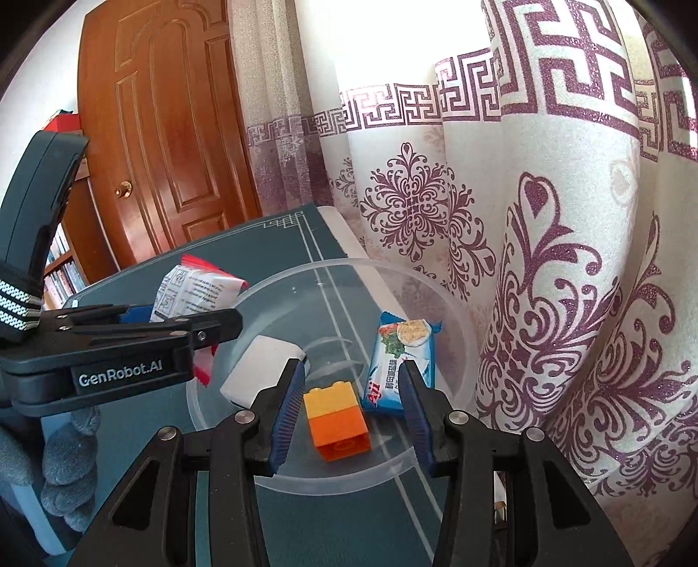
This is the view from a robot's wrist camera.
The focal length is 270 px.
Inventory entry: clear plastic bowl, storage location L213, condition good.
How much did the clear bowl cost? The photo can't tell us what the bowl cost.
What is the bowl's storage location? The bowl's storage location is L213.
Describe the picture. Black gripper jaws reach toward a clear plastic bowl holding a few small items on a dark green table, with another gripper holding a packet at the left and patterned curtains and a wooden door behind.
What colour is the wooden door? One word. Brown
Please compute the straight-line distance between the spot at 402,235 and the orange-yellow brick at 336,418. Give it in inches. 9.0 inches
